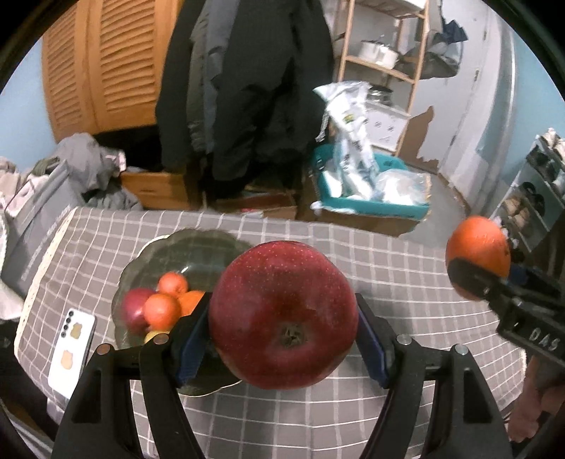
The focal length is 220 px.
Which is nearer to the camera, would you say: the big red apple @ [283, 314] or the wooden shelf @ [381, 68]?
=> The big red apple
distance from camera to the grey checked tablecloth @ [388, 282] (cm)? Roughly is fine.
=> 35cm
Tell me which of pixel [159, 265] and pixel [299, 290] is more distant from the lens.
=> Pixel [159, 265]
Is pixel [105, 302] more distant from the camera than 14cm? (Y/N)
=> Y
Which is closer to the camera if you compare pixel [166, 198] and pixel [277, 361]?
=> Pixel [277, 361]
Relative to the camera, is pixel [182, 151] nearer than pixel [336, 345]? (Y/N)
=> N
